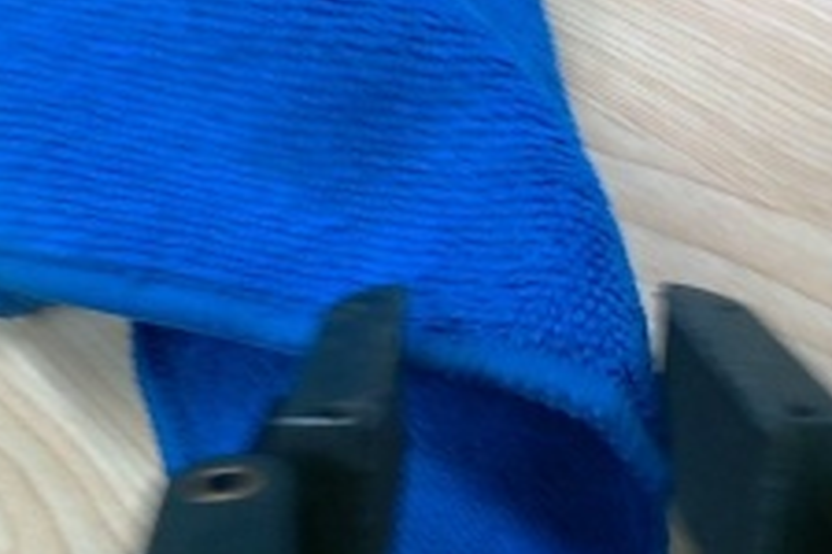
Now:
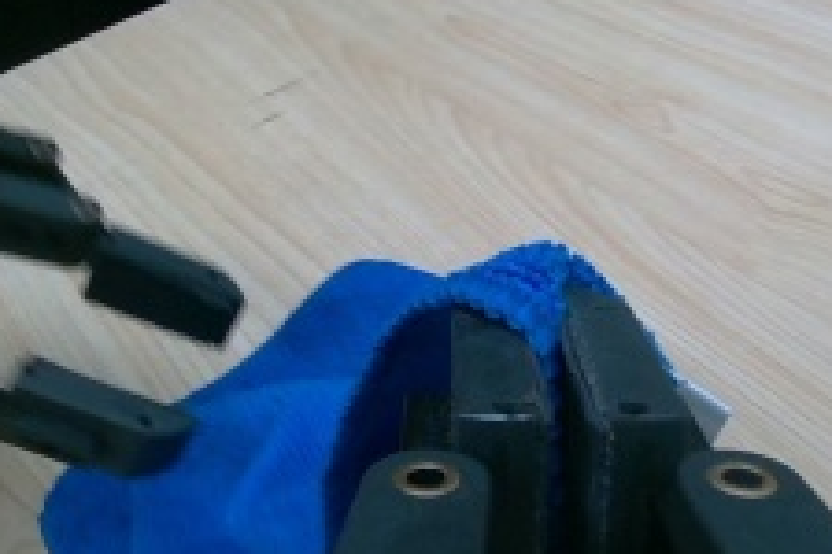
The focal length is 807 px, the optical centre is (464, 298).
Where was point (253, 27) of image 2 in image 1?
out of view
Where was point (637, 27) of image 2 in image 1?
out of view
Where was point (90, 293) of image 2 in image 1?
out of view
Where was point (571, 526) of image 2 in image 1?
on the gripper
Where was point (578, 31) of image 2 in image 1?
out of view
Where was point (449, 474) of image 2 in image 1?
on the gripper
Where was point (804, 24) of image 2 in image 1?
out of view
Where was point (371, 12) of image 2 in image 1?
out of view
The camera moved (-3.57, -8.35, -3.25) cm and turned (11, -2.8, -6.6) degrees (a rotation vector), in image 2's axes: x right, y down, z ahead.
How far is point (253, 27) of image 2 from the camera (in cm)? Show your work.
Match in image 1: out of view, so can't triangulate
Estimated depth ≈ 45.3 cm
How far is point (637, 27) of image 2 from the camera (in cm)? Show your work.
Match in image 1: out of view, so can't triangulate
Estimated depth ≈ 40.1 cm
